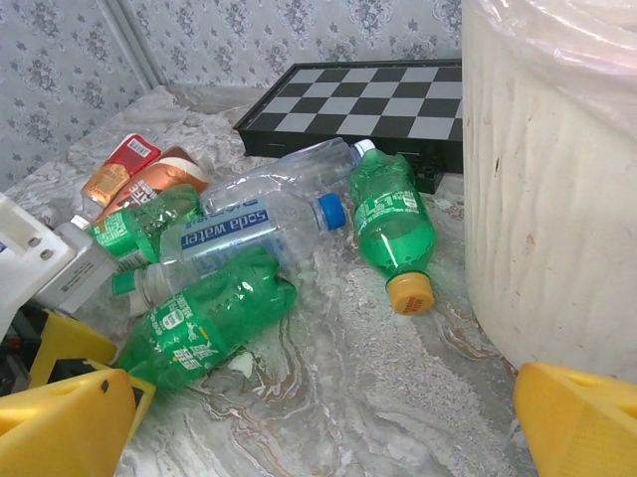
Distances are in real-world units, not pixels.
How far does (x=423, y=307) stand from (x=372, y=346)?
4.8 centimetres

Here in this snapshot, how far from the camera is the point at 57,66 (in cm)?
65.2

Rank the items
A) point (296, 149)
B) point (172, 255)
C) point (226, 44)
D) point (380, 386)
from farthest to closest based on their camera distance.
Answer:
point (226, 44), point (296, 149), point (172, 255), point (380, 386)

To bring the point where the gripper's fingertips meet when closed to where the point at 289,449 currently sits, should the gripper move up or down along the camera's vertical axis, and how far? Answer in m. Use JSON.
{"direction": "down", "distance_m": 0.101}

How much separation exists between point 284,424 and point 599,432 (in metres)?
0.226

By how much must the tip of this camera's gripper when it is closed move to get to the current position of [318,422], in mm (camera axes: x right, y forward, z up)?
(-2, 164, -87)

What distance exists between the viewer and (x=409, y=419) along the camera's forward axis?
9.72 inches

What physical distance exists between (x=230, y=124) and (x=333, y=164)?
26.5 cm

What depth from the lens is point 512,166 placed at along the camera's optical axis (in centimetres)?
15.8

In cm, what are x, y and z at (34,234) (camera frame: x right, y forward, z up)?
(-15.2, 20.5, 0.3)

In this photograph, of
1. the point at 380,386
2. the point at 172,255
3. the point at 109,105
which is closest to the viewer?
the point at 380,386

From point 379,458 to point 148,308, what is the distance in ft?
0.746

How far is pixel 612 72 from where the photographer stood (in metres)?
0.100

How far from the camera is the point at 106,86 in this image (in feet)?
2.390

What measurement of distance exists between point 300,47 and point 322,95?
159 millimetres

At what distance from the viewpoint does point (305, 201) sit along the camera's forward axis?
0.353 meters

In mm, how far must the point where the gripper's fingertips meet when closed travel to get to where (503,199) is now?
128

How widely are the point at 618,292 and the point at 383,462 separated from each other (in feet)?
0.533

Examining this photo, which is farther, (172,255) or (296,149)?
(296,149)

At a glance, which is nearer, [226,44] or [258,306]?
[258,306]

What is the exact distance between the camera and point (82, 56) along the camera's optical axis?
0.681 metres

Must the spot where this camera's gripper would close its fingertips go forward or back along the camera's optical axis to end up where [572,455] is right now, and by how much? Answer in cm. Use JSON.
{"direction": "back", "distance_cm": 1.9}

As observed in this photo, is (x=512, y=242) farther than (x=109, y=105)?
No

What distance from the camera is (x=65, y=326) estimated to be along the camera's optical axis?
10.06 inches

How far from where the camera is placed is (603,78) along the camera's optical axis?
10.2cm

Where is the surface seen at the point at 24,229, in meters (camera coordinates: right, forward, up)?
(-0.157, 0.204, 0.005)

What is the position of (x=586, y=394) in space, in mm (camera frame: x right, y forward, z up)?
(51, 73, -29)
